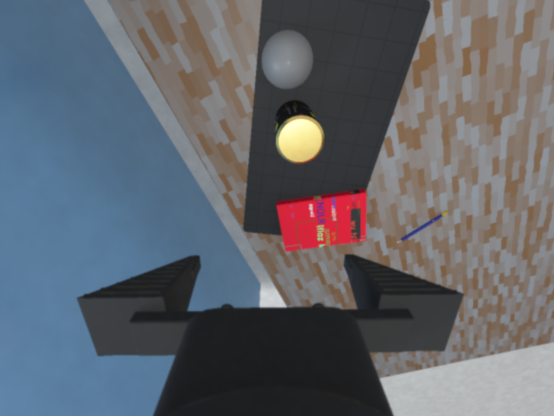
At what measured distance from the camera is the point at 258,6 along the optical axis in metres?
0.385

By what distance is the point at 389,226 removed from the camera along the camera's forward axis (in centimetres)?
58.9

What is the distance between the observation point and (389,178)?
52.8cm

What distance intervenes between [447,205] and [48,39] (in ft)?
3.384

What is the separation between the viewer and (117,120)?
82.4cm

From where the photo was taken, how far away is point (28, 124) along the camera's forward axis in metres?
0.549

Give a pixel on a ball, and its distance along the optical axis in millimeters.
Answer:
[287, 59], 353 millimeters

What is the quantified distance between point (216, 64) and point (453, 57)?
14.62 inches

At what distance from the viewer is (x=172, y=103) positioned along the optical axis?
1.477 feet

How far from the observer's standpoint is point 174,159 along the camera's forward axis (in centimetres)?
108.2

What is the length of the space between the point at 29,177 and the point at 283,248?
52.6cm

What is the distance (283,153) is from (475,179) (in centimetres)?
42.1

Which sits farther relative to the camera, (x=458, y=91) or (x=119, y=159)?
(x=119, y=159)

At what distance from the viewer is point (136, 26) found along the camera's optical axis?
0.395 metres

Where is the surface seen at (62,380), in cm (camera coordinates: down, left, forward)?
(29.5, 36.5, 45.0)

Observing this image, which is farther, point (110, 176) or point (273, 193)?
point (110, 176)

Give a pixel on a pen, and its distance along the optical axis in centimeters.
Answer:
[423,226], 58.3 centimeters

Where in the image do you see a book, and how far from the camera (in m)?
(323,220), 0.557 m

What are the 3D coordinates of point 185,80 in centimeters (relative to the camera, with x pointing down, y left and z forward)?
(-20.5, 14.8, 43.2)

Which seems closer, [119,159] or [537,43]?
[537,43]

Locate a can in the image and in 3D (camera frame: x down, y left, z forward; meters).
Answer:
[297, 132], at (-0.100, -0.028, 0.355)
